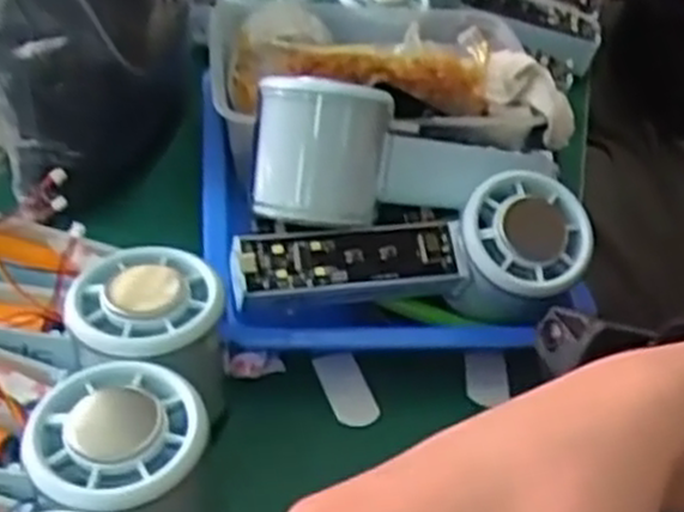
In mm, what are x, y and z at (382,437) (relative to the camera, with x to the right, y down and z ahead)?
(17, 76, 382)

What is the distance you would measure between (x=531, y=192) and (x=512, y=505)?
0.692 ft

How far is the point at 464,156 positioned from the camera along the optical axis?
42.5 centimetres

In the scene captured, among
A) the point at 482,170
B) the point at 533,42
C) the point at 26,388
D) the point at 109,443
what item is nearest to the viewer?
the point at 109,443

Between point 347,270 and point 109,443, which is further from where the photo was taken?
point 347,270

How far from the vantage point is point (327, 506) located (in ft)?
0.718

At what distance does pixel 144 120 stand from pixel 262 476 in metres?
0.197

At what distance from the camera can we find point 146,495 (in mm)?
281

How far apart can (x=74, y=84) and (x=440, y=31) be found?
0.673ft

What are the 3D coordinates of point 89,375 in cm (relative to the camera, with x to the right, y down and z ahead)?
(-8.6, 4.0, 31.2)

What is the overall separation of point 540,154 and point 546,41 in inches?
6.09

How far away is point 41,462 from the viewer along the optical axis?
0.286 metres

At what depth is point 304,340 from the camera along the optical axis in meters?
0.383

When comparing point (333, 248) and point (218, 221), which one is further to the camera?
point (218, 221)

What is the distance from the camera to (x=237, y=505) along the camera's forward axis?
0.349m

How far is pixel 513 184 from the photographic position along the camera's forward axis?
1.296 ft

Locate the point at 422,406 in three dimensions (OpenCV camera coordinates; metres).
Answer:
(0.034, 0.064, 0.391)

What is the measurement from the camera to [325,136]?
38.3 cm

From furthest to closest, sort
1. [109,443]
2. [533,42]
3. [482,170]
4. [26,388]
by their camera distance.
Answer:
[533,42]
[482,170]
[26,388]
[109,443]

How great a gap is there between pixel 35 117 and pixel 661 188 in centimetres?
57.3

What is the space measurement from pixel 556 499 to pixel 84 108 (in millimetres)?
304

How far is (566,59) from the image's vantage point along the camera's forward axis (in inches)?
22.35

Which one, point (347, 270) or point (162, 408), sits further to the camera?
point (347, 270)
